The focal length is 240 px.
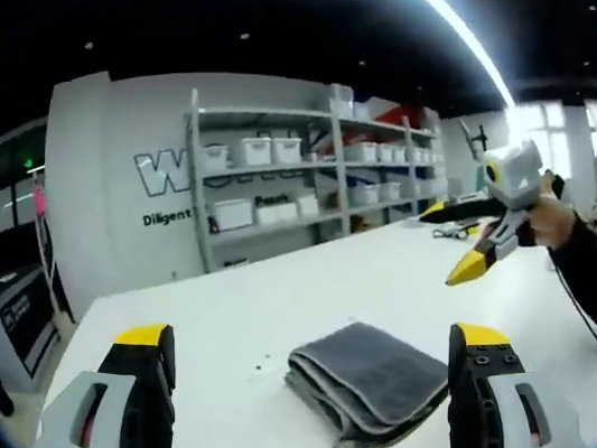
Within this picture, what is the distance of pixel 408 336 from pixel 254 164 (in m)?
1.94

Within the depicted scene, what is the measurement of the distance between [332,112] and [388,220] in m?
2.09

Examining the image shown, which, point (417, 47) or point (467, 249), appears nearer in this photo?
point (467, 249)

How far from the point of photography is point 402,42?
7.125 feet

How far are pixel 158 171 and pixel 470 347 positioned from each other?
266.7 centimetres

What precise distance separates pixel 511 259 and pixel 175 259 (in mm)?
2718

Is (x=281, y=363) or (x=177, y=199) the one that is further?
(x=177, y=199)

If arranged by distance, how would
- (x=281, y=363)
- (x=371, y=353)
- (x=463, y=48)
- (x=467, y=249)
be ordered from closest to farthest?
(x=371, y=353)
(x=281, y=363)
(x=467, y=249)
(x=463, y=48)

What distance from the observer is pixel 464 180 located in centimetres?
449.6

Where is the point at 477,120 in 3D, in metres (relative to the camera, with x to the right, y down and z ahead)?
(4.410, -2.590, 4.231)

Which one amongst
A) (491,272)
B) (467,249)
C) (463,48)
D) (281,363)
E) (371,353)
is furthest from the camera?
(463,48)

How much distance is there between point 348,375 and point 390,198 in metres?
3.34

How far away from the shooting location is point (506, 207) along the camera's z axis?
22.4 centimetres

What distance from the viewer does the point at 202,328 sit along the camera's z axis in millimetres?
494

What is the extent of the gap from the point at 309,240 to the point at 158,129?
2332 millimetres

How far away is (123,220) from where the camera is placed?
1969 millimetres

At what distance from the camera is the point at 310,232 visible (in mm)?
3164

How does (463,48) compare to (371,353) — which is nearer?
(371,353)

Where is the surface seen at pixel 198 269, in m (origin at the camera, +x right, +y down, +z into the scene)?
(-1.113, 0.502, 2.457)

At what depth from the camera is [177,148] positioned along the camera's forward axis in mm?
2240

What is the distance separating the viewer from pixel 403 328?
41.1 cm

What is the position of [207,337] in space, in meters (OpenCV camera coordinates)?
(-0.203, 0.250, 0.457)

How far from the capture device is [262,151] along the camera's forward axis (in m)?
2.08
